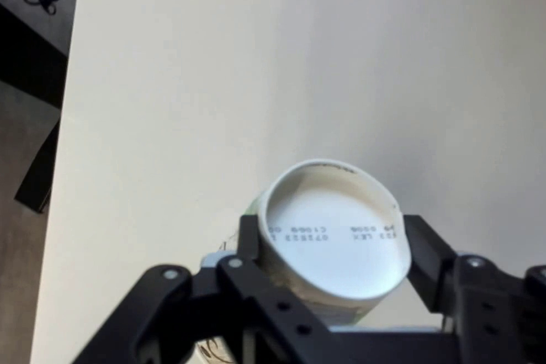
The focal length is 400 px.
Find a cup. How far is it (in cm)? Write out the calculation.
Position in the image: (336, 254)
Opposite edges: (276, 178), (386, 295)
Size in pixels = √((386 − 276)² + (295 − 178)²) = 161 px
True size ≈ 5.9 cm
Distance from the camera = focal length × true size / size in pixels = 400 × 5.9 / 161 = 14.7 cm
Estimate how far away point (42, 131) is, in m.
1.143
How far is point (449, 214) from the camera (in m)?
0.277
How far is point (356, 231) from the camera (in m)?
0.159
